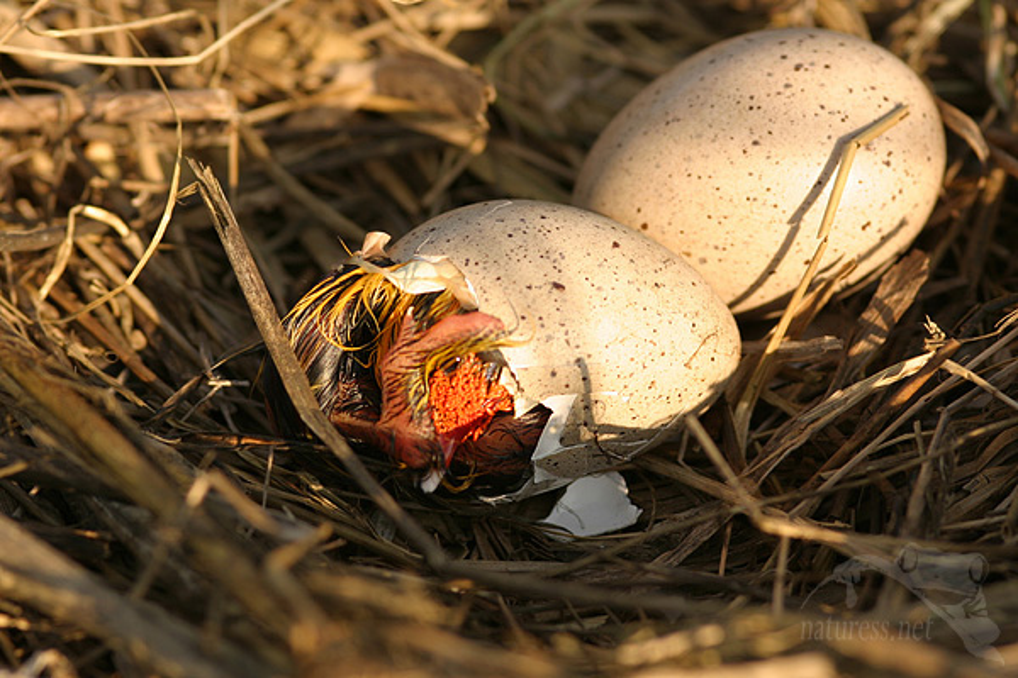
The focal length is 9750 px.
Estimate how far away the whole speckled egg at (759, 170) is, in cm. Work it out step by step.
Edges: (659, 77), (909, 245)
True size ≈ 3.7 cm
Size in pixels = √((909 - 659)² + (245 - 77)²) = 301 px
Depth = focal length × true size / size in pixels = 9750 × 3.7 / 301 = 119.9 cm
